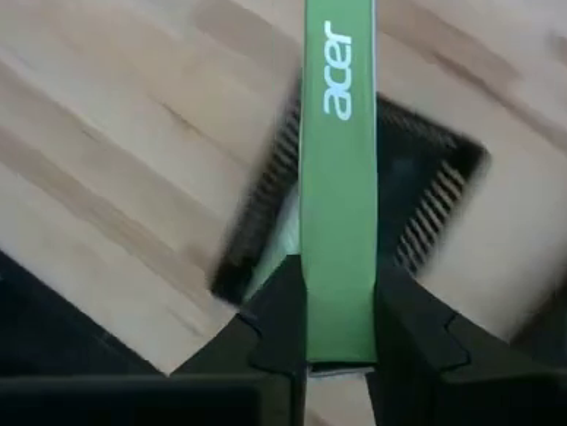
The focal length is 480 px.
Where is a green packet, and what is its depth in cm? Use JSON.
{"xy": [338, 193], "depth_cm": 9.7}
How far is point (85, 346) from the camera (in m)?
0.394
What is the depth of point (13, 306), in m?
0.403
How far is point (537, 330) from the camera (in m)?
0.294
